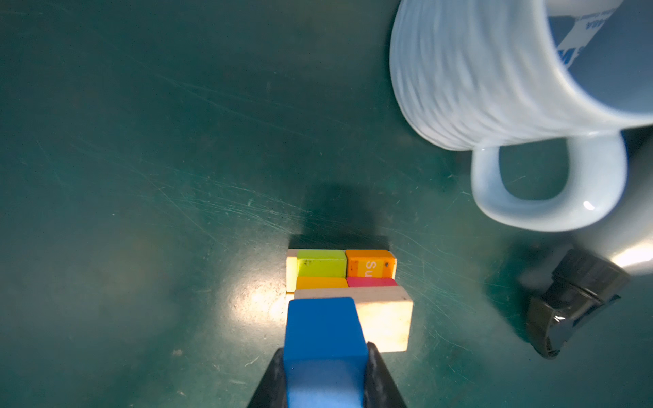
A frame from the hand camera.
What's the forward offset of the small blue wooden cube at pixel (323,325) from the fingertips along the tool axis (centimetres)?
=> about 0.7 centimetres
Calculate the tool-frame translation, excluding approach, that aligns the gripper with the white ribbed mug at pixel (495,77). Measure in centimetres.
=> 5.7 centimetres right, 9.4 centimetres up
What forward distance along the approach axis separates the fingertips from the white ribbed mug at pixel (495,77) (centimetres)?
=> about 2.4 centimetres
